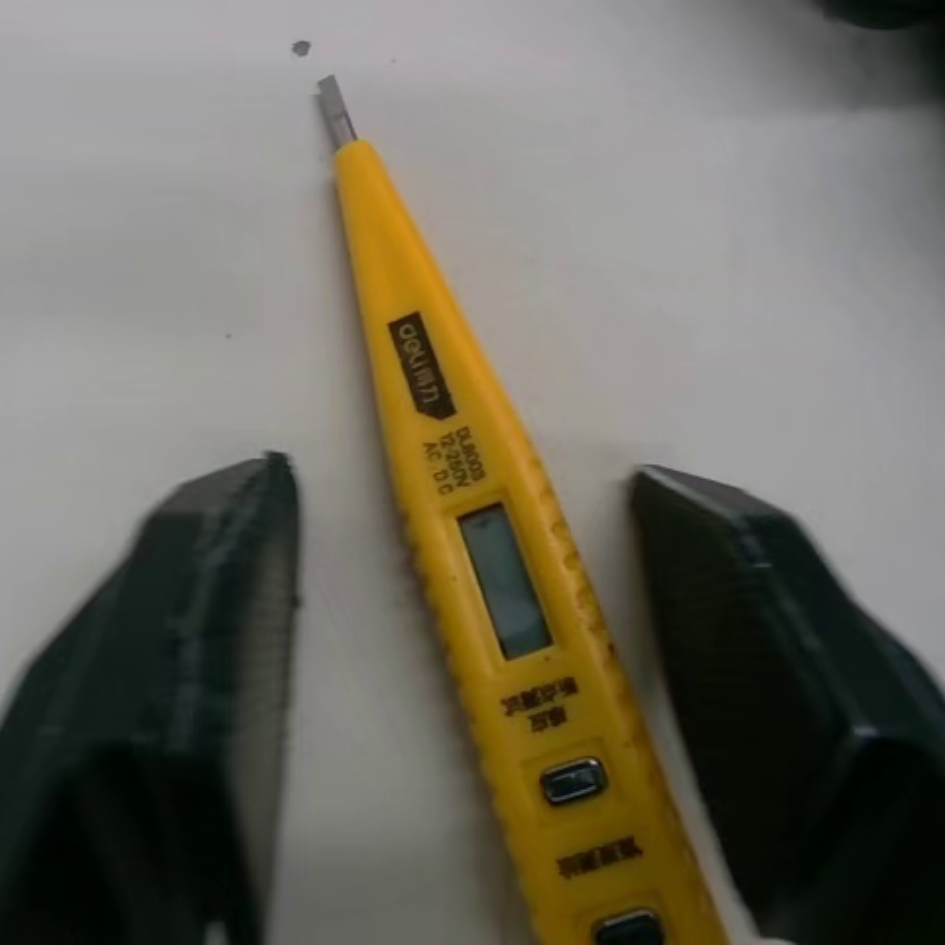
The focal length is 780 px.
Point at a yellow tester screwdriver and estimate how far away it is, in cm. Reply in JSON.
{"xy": [591, 825], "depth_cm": 8.0}
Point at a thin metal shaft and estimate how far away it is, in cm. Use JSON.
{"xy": [329, 89], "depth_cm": 12.5}
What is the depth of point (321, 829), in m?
0.087
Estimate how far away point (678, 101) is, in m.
0.124
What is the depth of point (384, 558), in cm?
9.8
